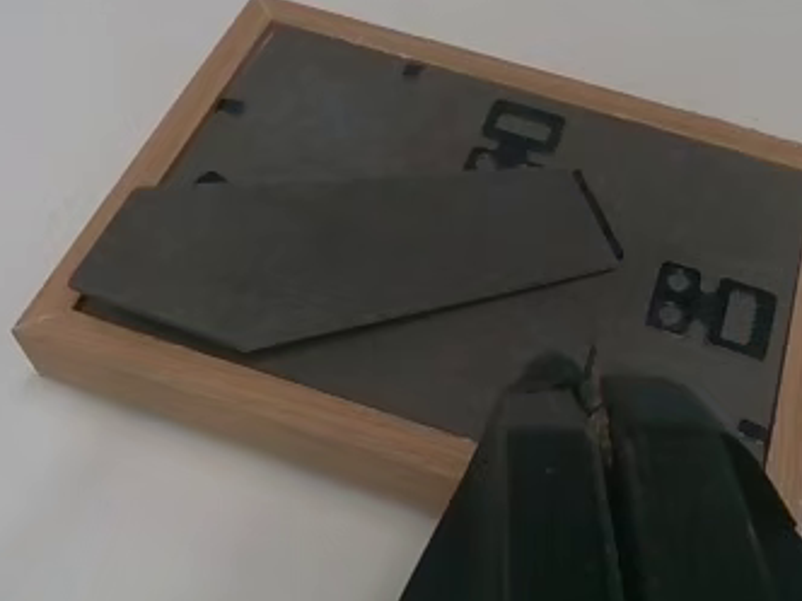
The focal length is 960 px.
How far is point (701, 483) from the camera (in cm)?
7.0
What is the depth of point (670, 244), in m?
0.184
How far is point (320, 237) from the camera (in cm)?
17.6
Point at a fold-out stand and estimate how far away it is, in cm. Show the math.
Position in the image: (341, 252)
Opposite edges: (75, 276), (618, 250)
Size in pixels = √((618 − 75)² + (276 − 250)²) = 544 px
True size ≈ 9.9 cm
Depth = focal length × true size / size in pixels = 960 × 9.9 / 544 = 17.5 cm
